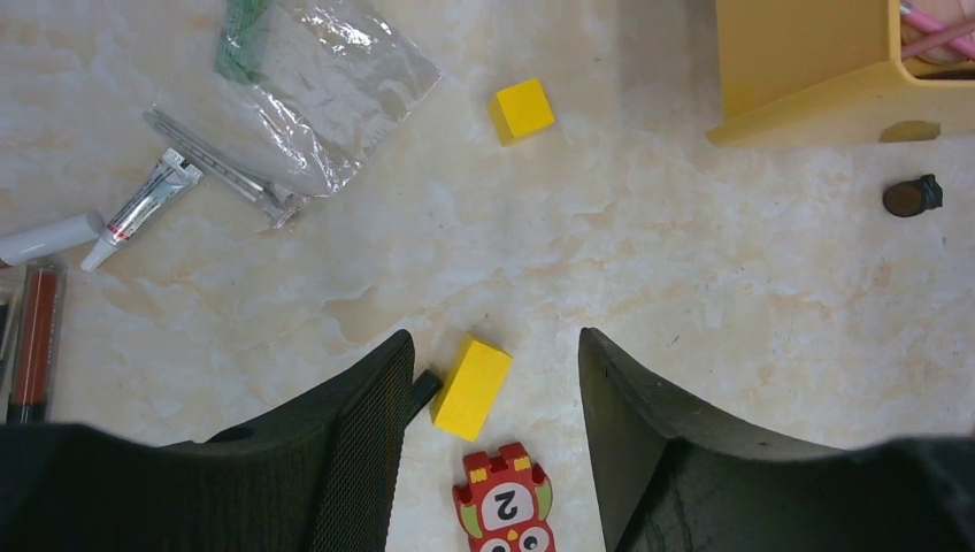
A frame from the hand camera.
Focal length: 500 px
approach-axis distance from the jaw tips to the white cap seen at [48, 238]: 0.079 m.
the white cap seen at [48, 238] lateral offset from jaws: Left: 0.209 m.
